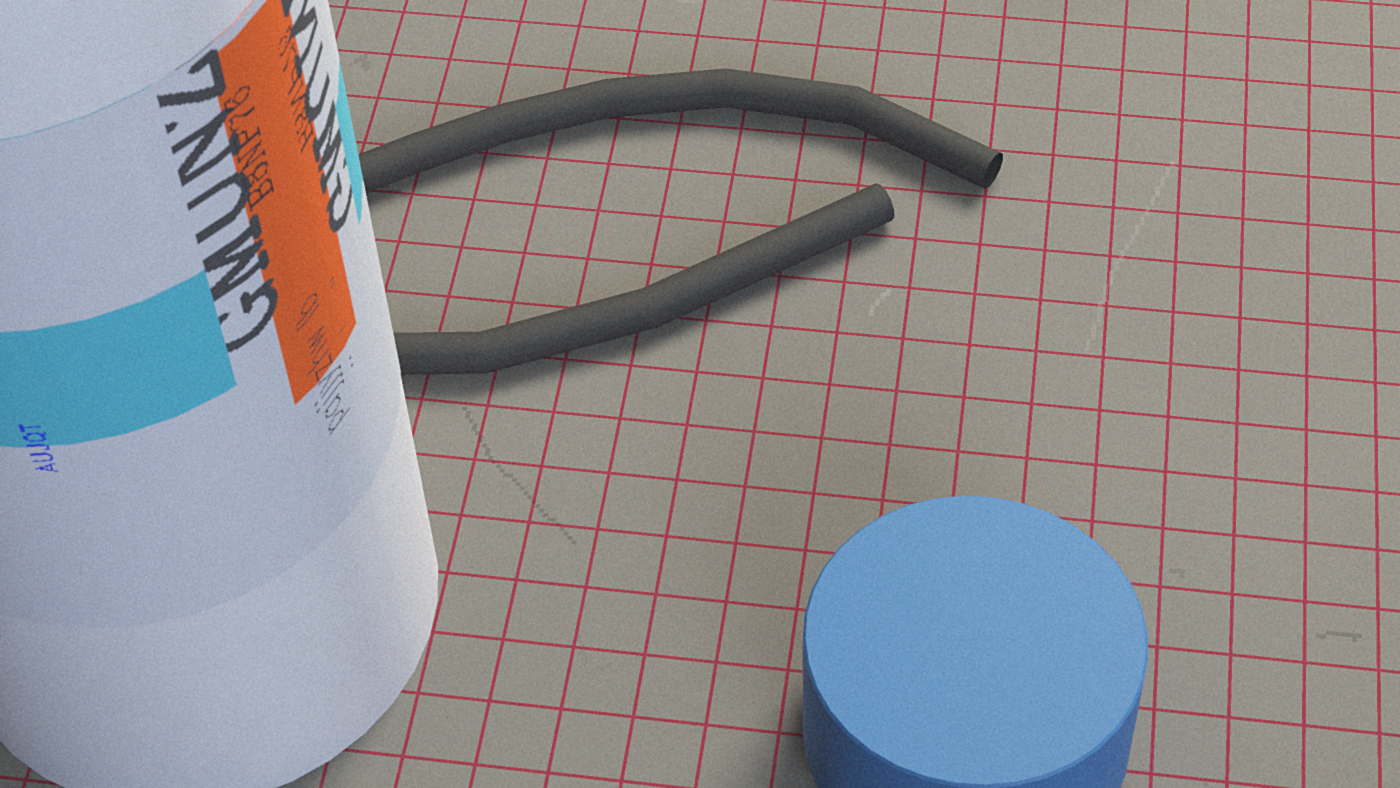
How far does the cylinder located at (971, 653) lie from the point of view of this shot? 30.0 cm.
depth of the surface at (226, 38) 23.2 cm.
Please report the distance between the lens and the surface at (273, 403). 26.8 cm.
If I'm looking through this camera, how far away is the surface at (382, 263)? 36.6 cm.
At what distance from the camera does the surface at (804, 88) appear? 37.6 cm.
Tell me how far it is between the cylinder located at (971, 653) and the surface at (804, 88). 10.6 cm.
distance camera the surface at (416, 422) 34.9 cm.
